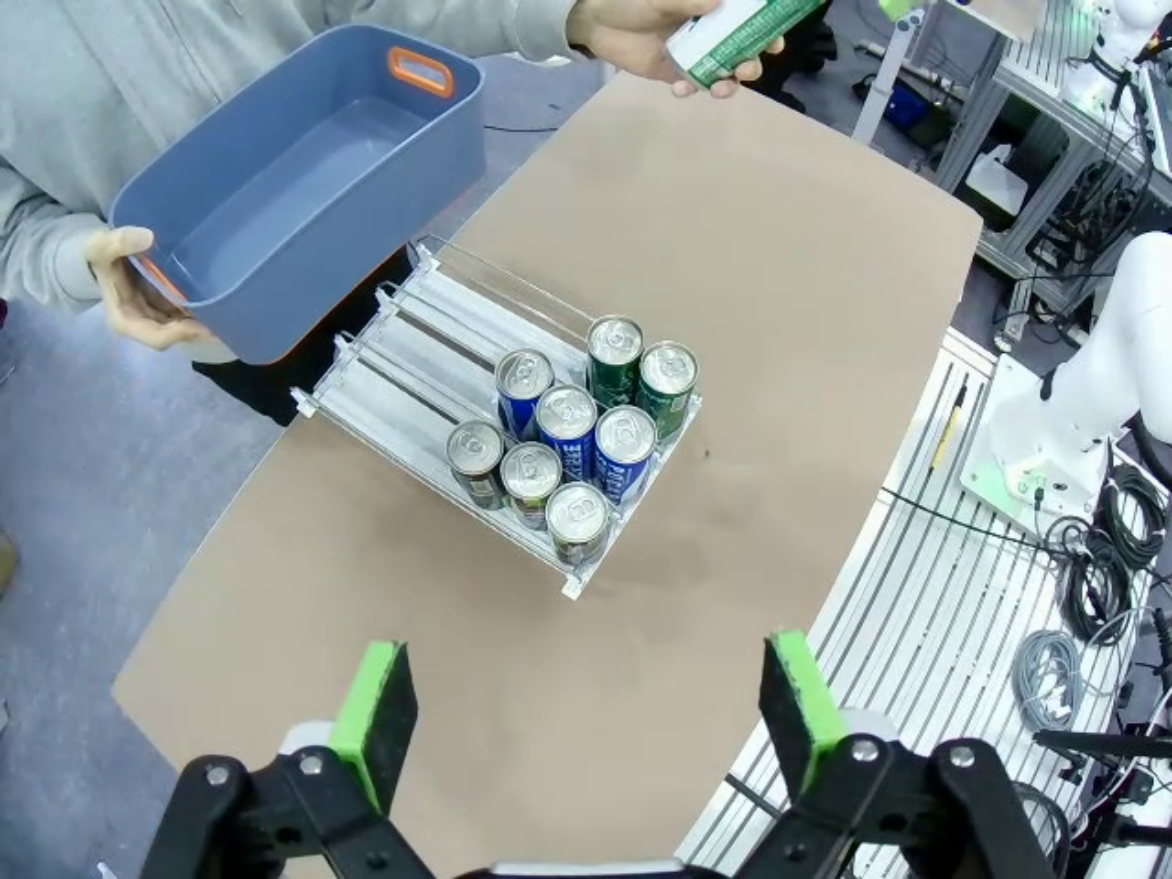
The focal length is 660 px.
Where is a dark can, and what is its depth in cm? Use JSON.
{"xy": [568, 412], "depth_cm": 55.3}
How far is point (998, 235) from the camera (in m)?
1.708
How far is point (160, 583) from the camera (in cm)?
148.8
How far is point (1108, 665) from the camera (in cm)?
70.9
